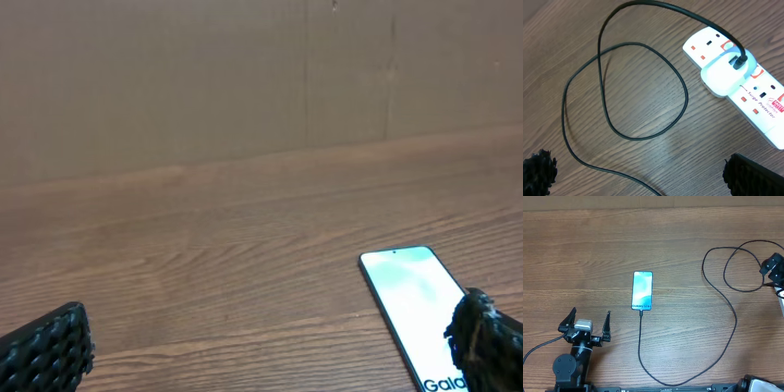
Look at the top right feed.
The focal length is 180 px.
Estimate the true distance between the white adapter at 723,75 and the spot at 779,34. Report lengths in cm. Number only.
13
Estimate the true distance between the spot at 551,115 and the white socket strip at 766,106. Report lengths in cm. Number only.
39
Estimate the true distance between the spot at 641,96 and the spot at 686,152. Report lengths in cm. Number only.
12
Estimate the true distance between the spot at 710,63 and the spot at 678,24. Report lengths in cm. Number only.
12
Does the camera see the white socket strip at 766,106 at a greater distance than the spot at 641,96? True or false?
False.
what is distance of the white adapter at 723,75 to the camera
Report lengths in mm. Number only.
236
